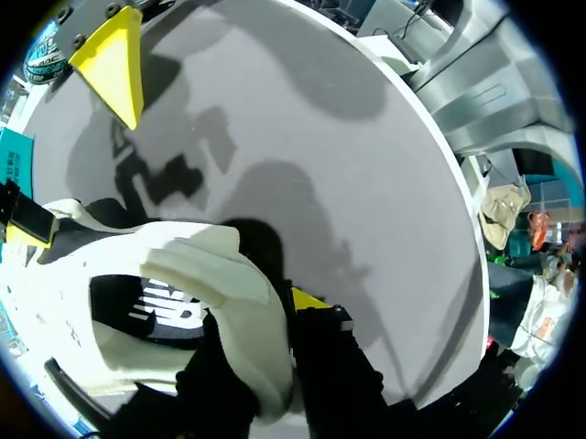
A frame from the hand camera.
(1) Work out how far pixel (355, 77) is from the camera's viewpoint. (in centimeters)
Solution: 18.5 cm, roughly.
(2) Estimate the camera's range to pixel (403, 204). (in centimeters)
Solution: 18.6 cm.
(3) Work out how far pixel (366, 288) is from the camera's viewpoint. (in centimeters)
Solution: Depth: 17.7 cm.
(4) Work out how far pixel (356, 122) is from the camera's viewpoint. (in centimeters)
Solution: I'd estimate 18.1 cm.
